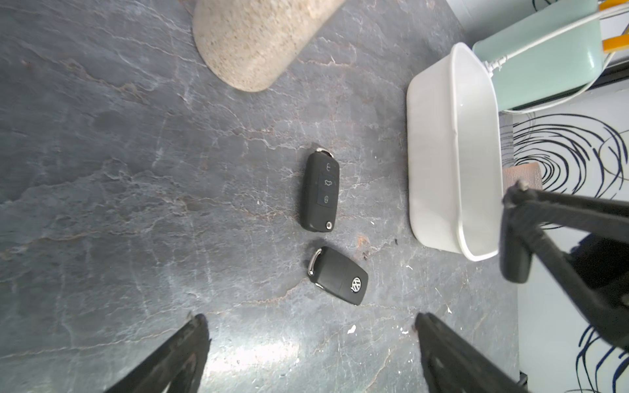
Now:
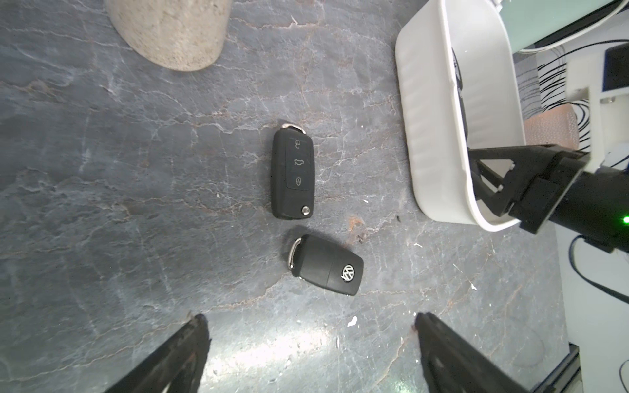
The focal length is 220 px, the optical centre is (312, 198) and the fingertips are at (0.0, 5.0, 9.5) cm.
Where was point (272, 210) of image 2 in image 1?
[300, 221]
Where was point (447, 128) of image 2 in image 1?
[447, 168]
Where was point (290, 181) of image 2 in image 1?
[320, 198]
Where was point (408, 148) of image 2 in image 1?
[409, 180]
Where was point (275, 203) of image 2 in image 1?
[304, 216]
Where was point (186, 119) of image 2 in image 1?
[241, 132]
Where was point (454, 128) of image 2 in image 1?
[453, 169]
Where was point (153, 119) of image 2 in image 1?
[215, 129]
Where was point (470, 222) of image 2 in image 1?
[456, 250]
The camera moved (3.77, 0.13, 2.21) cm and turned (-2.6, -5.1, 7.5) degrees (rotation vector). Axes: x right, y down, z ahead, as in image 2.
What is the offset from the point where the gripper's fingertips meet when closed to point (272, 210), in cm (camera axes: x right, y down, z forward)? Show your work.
In image 1: (300, 221)
Lens distortion: small
Corrected for the turn = (300, 221) rotated by (2.6, 5.1, -7.5) degrees = (322, 211)
Shift in x = 322 − 272 = 50 px
Pixels from centre = 322 − 312 = 10 px
Depth = (focal length × move right − pixels from centre × move ahead) ÷ shift = (220 × 3.77 − 10 × 2.21) ÷ 50 = (829.4 − 22.1) ÷ 50 = 807.3 ÷ 50 = 16.1 cm
Right of the camera = (x − centre x) × depth ÷ focal length = (272 − 312) × 16.1 ÷ 220 = -2.9 cm
Down from the camera = (y − centre y) × depth ÷ focal length = (210 − 198) × 16.1 ÷ 220 = 0.9 cm
From the fingertips = (right, down, depth) − fingertips = (-2.9, 0.9, 16.1) − (0.0, 5.0, 9.5) = (-2.9, -4.1, 6.6) cm
Between the fingers? no
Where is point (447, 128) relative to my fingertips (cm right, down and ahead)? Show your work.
In image 1: (447, 168)
Lens distortion: small
Corrected for the turn = (447, 168) rotated by (2.6, 5.1, -7.5) degrees = (471, 136)
Shift in x = 471 − 447 = 24 px
Pixels from centre = 471 − 312 = 159 px
Depth = (focal length × move right − pixels from centre × move ahead) ÷ shift = (220 × 3.77 − 159 × 2.21) ÷ 24 = (829.4 − 351.39) ÷ 24 = 478.01 ÷ 24 = 19.9 cm
Right of the camera ≈ 12.3 cm
Down from the camera ≈ -5.9 cm
From the fingertips = (right, down, depth) − fingertips = (12.3, -5.9, 19.9) − (0.0, 5.0, 9.5) = (12.3, -10.9, 10.4) cm
Between the fingers? no
